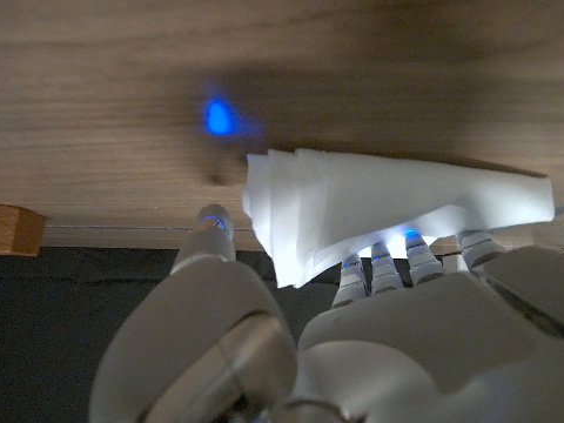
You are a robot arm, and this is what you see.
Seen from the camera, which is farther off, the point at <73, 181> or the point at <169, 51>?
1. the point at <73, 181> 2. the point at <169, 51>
1. the point at <73, 181>
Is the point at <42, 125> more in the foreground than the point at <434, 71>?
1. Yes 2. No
2. No
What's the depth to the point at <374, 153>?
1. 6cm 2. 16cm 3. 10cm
3. 10cm
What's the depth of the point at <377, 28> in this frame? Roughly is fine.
5cm.
